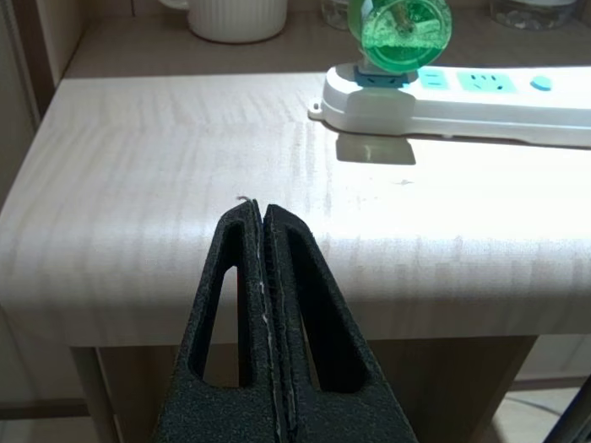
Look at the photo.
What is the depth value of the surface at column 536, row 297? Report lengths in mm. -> Close to 313 mm.
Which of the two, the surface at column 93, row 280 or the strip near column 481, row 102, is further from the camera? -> The strip near column 481, row 102, it's more distant.
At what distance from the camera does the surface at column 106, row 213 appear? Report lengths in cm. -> Somewhere near 29.2 cm.
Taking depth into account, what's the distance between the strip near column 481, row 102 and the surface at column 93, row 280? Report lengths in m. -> Somewhere around 0.254 m.
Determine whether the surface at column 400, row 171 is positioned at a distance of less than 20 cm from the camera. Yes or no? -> no
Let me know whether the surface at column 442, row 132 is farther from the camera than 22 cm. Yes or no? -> yes
